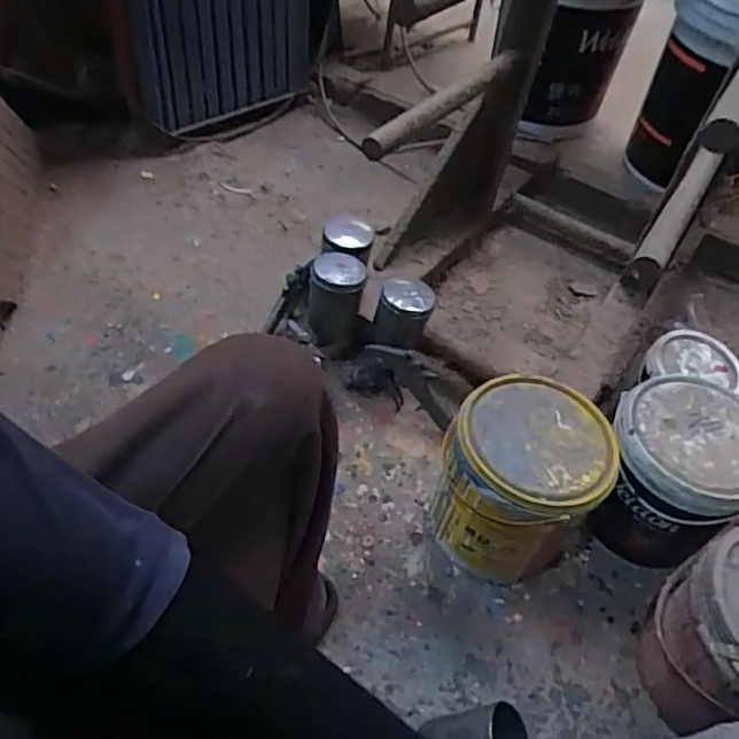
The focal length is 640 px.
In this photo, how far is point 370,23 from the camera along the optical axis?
185.1 centimetres

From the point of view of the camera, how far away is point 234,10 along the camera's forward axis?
1.44 metres

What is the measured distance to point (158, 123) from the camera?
4.368 ft

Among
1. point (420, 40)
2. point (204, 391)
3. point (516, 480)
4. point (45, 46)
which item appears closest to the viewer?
point (204, 391)

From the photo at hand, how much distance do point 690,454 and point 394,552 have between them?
0.38 meters

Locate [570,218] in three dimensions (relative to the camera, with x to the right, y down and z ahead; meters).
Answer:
(0.413, -0.310, 1.323)

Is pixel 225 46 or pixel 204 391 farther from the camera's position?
pixel 225 46

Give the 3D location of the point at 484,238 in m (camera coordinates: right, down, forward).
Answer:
(0.226, -0.258, 1.265)

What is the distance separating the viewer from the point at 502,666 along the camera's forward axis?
753 mm

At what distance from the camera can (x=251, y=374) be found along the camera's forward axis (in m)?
0.44

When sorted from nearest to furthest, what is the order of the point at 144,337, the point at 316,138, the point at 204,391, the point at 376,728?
the point at 376,728
the point at 204,391
the point at 144,337
the point at 316,138

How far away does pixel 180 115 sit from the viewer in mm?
1402

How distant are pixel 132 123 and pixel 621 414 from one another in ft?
3.58

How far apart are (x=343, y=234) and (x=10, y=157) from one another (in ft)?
1.88

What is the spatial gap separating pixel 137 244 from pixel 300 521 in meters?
0.88

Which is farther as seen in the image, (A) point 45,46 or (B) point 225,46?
(B) point 225,46

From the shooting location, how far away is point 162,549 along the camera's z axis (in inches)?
15.26

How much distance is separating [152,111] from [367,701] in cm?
129.3

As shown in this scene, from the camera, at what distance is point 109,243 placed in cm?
116.6

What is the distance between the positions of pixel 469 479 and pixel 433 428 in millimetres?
274

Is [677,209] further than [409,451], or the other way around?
[409,451]

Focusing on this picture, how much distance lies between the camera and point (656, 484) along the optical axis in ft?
2.41

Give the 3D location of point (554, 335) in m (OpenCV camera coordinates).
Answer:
(0.316, -0.058, 1.099)
